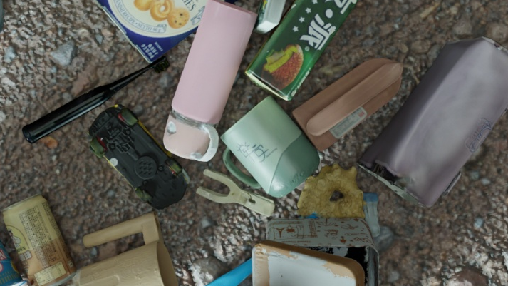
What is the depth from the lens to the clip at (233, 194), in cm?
84.6
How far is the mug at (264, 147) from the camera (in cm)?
82.3
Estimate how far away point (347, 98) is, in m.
0.786
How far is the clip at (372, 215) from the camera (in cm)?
83.3
